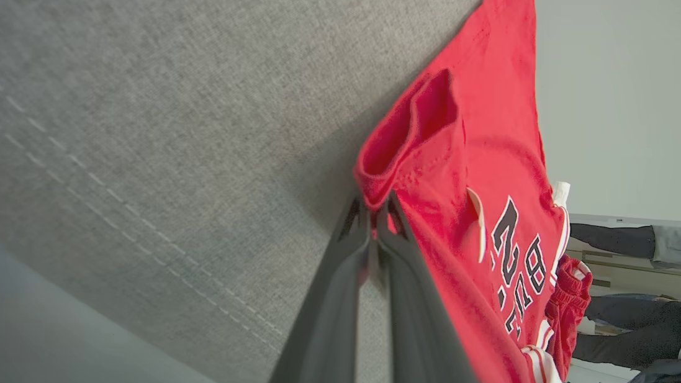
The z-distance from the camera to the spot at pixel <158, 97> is 3.3 in.
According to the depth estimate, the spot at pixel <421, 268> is 2.8 in from the camera.
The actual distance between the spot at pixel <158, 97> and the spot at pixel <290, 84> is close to 1.5 in.
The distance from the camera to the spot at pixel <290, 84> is 4.0 in.
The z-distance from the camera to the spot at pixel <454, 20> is 5.9 in.
